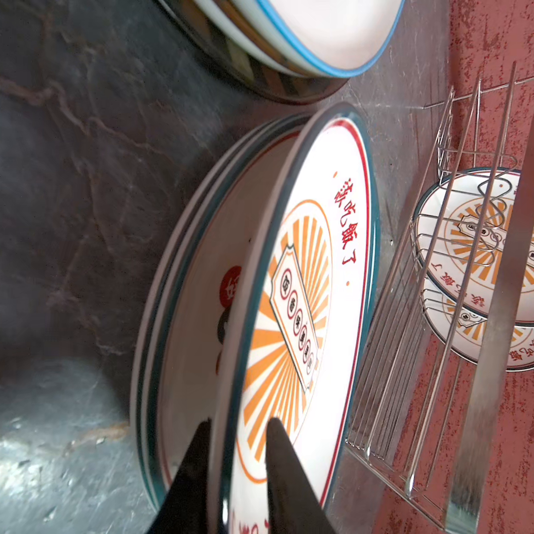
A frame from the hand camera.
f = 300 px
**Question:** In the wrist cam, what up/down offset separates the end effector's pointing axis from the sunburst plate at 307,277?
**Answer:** up: 1.0 cm

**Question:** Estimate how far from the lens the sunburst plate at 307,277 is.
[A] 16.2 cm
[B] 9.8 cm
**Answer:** A

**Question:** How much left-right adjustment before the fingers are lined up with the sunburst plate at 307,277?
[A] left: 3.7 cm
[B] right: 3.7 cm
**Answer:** B

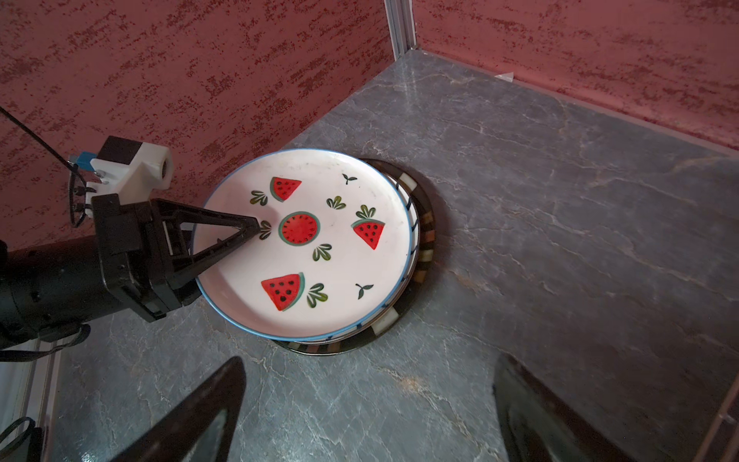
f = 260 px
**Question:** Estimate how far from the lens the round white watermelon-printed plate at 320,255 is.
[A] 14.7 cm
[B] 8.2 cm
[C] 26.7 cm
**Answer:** C

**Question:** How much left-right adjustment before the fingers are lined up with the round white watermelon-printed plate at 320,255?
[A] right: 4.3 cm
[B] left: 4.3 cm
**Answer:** B

